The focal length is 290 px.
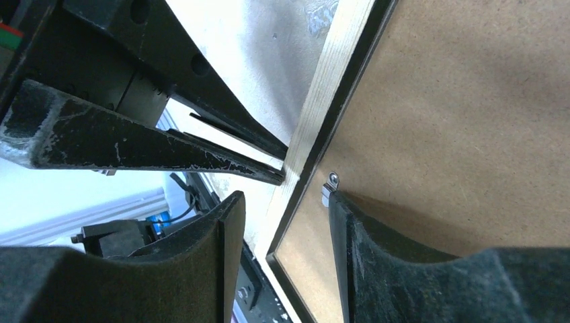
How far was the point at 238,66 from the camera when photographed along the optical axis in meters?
0.221

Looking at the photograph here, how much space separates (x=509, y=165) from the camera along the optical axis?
8.4 cm

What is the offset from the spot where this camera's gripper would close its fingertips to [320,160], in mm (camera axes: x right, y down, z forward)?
(17, -18, 6)

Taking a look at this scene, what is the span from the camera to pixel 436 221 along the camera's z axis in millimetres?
109

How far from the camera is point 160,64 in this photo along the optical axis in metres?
0.099

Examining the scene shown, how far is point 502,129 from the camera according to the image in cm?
8.3

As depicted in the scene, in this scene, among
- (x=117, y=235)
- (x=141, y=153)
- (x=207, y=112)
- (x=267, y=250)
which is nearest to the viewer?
(x=141, y=153)

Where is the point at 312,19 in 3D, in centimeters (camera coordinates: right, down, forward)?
(1.1, -7.3, 14.4)

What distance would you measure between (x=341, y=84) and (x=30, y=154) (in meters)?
0.101

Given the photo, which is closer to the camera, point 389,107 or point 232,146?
point 389,107

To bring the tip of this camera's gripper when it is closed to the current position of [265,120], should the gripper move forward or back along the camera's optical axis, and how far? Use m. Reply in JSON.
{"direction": "forward", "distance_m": 0.060}

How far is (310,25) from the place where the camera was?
5.74 inches

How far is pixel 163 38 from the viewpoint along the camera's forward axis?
96 mm

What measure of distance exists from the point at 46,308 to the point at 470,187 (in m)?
0.107

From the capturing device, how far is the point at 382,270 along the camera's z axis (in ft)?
0.212

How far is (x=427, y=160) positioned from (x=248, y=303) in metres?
0.304

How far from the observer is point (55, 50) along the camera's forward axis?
7.9 centimetres

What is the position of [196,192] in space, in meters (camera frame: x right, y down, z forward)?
(-0.127, 0.034, 0.393)

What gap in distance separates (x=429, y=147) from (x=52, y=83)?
120mm

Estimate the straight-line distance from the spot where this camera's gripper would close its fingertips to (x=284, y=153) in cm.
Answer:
2.6

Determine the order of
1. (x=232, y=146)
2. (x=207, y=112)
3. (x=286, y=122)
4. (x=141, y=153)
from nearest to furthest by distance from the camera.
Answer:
(x=141, y=153)
(x=207, y=112)
(x=286, y=122)
(x=232, y=146)

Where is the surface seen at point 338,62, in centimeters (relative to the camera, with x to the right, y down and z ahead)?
(1.8, -4.0, 11.2)

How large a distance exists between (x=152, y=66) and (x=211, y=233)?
5.9 cm

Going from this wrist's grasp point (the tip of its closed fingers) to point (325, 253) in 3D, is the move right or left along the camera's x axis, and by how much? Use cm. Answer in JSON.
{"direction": "right", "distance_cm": 2.3}

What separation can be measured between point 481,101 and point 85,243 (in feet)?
1.120

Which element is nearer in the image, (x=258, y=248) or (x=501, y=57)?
(x=501, y=57)

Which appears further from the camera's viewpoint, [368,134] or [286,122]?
[286,122]
